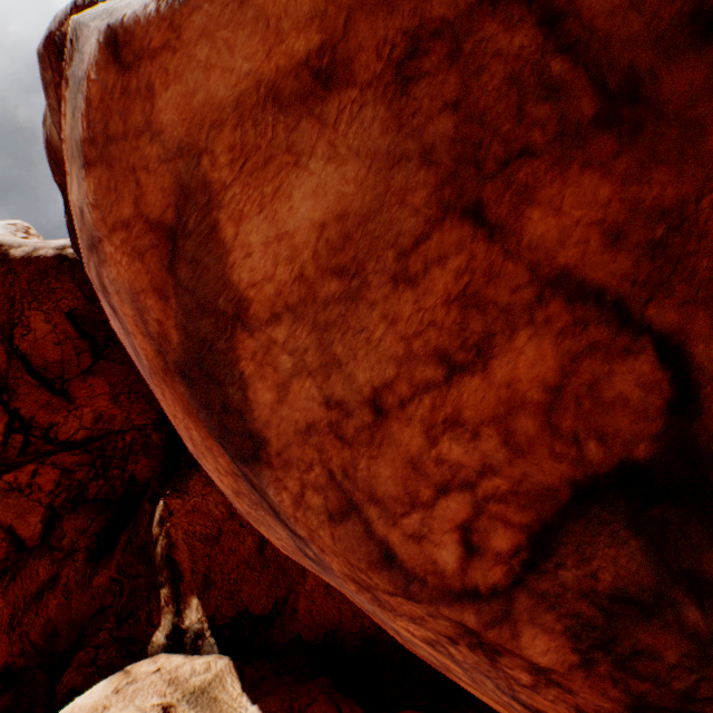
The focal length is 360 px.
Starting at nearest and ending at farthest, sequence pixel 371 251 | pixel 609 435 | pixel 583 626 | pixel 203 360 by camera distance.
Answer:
pixel 609 435
pixel 583 626
pixel 371 251
pixel 203 360

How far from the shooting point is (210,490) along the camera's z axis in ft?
33.2

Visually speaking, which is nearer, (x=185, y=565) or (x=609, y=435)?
(x=609, y=435)

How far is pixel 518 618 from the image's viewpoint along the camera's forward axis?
2033mm

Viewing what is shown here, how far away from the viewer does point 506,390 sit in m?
1.97

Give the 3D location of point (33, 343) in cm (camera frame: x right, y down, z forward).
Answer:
(-1084, -43, 1198)

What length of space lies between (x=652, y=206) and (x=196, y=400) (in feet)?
10.4

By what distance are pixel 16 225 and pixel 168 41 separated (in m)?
47.2

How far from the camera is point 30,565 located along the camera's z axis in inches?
404

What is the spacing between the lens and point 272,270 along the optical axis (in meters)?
2.65

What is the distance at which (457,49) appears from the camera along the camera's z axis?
2133 millimetres

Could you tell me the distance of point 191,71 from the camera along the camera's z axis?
2.70 meters

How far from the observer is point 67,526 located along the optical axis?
36.4 feet

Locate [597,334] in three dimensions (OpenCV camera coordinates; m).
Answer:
(1.19, -0.11, 1.76)

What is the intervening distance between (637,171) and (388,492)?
2.20 metres

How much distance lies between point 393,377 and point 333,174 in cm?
153

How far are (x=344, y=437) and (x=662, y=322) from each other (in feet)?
6.14

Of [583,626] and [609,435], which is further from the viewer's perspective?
[583,626]

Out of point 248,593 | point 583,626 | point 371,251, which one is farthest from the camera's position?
point 248,593

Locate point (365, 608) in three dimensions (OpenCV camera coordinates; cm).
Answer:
(11, 303, 428)

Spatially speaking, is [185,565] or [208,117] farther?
[185,565]

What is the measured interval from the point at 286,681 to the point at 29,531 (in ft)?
30.4

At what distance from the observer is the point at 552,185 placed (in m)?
1.89
